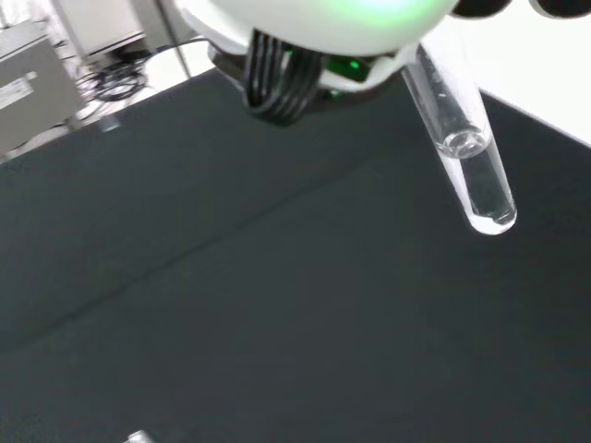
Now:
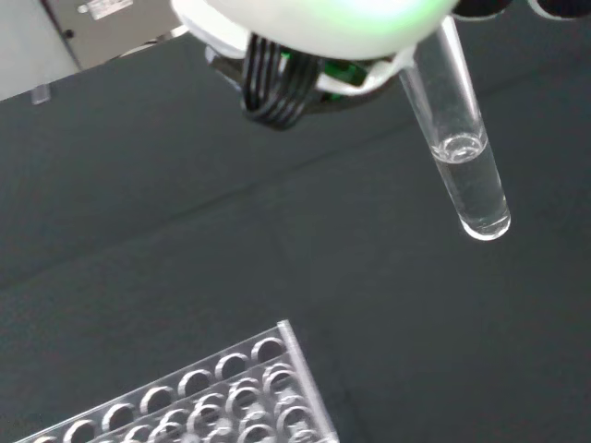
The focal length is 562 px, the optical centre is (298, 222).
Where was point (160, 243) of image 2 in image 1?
[31, 357]
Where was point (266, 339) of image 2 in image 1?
out of view
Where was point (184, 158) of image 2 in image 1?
[58, 264]
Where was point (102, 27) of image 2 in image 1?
[8, 115]
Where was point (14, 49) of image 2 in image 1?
out of view
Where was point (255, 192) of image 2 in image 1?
[127, 292]
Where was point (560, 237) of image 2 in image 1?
[401, 308]
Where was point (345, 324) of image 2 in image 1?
[209, 420]
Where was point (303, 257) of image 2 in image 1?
[171, 356]
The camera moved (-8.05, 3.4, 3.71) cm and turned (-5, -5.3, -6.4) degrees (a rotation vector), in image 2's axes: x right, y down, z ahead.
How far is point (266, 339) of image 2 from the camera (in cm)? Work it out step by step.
Match in image 1: out of view, so can't triangulate
Depth ≈ 36.9 cm
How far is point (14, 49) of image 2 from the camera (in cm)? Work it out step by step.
Match in image 1: out of view, so can't triangulate
Depth ≈ 135.4 cm
